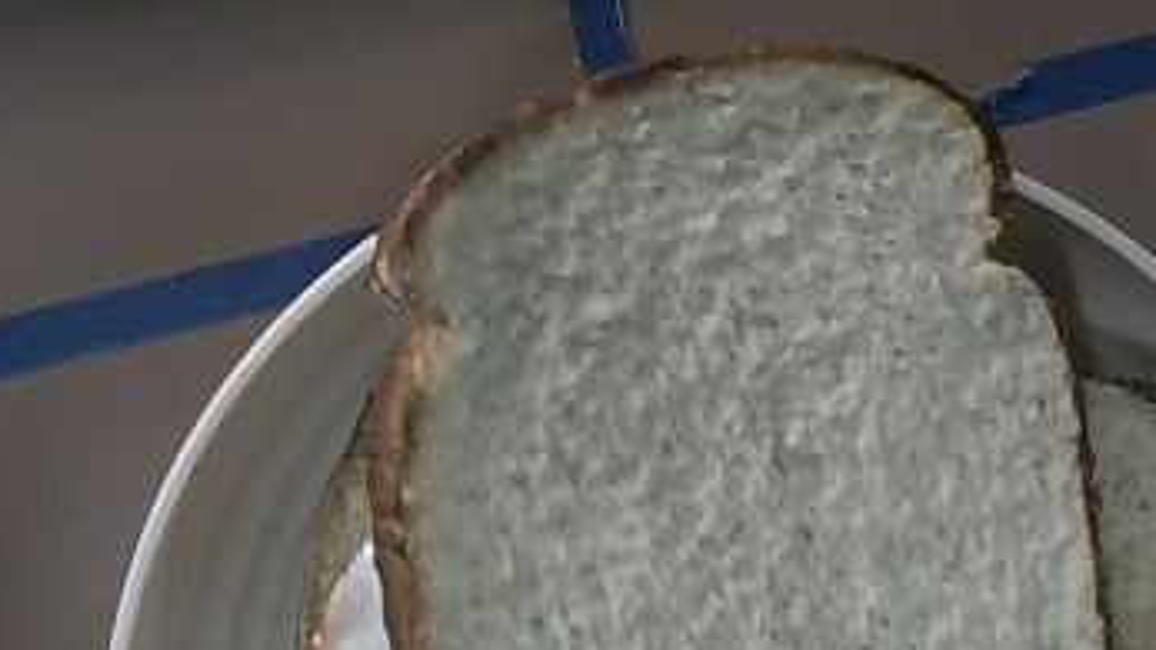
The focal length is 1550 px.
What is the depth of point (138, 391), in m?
0.264
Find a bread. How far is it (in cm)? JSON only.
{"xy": [684, 538], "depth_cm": 21.7}
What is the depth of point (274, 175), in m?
0.265
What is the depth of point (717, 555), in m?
0.218
